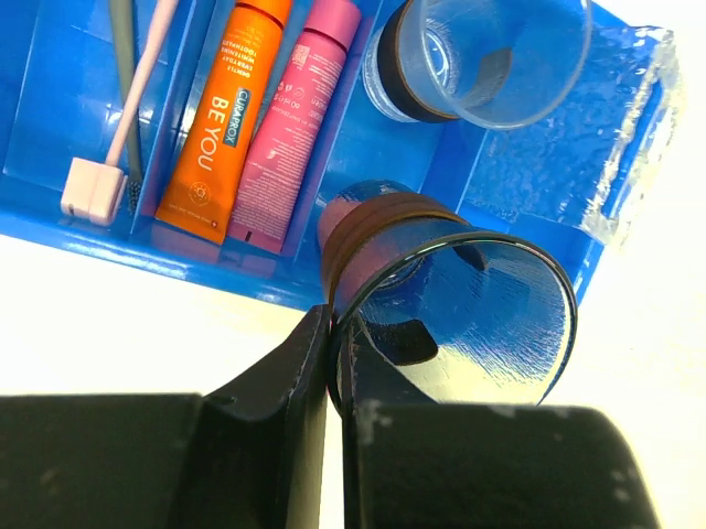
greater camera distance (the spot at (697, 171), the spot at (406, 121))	the spot at (697, 171)
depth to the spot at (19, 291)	10.3 inches
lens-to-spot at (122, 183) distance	8.2 inches
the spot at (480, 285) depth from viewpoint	6.9 inches
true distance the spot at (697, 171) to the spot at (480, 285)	13.2 inches
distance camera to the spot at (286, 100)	9.6 inches
